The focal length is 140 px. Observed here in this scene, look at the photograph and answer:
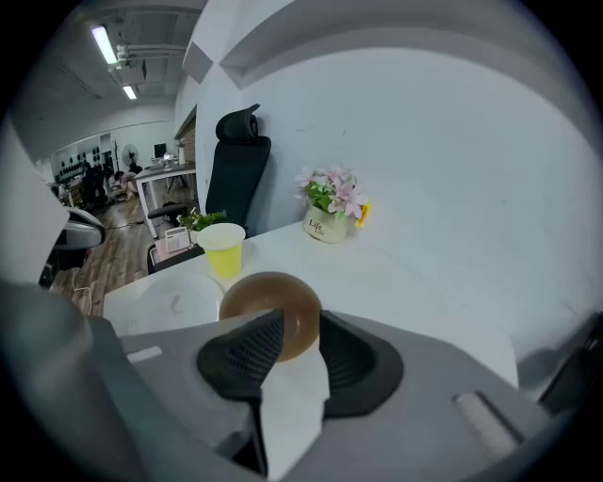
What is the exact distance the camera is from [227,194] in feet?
2.073

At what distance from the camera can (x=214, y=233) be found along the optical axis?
0.217 meters

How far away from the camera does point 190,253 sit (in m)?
0.394

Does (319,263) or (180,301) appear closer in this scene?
(180,301)

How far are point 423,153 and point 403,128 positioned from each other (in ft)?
0.252

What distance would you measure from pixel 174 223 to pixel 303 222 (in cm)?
85.2

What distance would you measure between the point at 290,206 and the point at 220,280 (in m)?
0.424

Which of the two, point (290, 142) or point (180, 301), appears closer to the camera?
point (180, 301)

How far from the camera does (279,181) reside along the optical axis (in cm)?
58.2

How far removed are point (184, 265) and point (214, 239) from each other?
0.334 ft

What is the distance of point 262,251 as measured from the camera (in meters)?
0.309

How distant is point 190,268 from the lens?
22.7cm

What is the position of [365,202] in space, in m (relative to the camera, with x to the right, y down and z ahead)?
(0.132, -0.082, 0.287)

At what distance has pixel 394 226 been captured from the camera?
1.117ft

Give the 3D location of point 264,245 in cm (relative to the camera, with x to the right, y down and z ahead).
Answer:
(-9.3, 1.1, 32.9)

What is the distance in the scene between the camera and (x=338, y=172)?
32.3 cm

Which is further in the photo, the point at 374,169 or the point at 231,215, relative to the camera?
the point at 231,215

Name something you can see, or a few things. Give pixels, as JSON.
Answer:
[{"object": "bowl", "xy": [274, 304]}]
